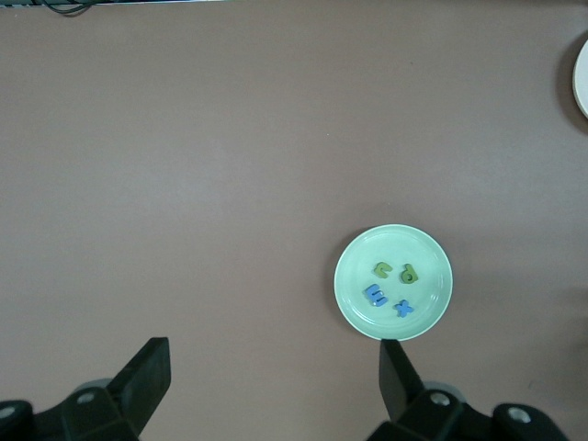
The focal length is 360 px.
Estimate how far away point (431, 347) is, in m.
0.628
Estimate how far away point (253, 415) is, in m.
0.639
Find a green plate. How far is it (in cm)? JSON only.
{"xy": [422, 254], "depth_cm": 61.2}
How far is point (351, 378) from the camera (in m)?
0.633
